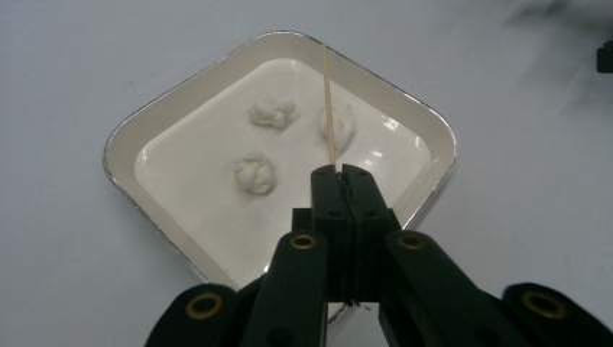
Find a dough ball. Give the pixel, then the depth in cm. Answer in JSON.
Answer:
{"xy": [340, 126], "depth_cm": 18.2}

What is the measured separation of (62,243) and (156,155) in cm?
6.3

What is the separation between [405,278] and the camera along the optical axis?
6.2cm

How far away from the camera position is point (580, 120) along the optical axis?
20.8 centimetres

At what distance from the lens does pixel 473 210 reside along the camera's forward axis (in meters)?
0.172

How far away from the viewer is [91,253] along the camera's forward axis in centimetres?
15.2

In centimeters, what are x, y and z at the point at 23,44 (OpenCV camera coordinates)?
(-20.6, -9.4, 22.7)

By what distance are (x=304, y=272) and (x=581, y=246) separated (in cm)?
17.7

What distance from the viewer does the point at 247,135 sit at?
0.623ft

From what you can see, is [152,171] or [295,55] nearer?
[152,171]

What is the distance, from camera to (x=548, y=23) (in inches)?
10.33

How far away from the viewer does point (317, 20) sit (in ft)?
0.834

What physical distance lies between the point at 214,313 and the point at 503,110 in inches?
8.88

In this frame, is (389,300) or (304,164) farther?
(304,164)

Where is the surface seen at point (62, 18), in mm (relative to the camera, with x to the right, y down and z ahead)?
(-191, -122, 244)

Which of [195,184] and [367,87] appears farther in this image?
[367,87]

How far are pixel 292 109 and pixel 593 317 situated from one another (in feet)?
0.525

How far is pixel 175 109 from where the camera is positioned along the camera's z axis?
0.618ft
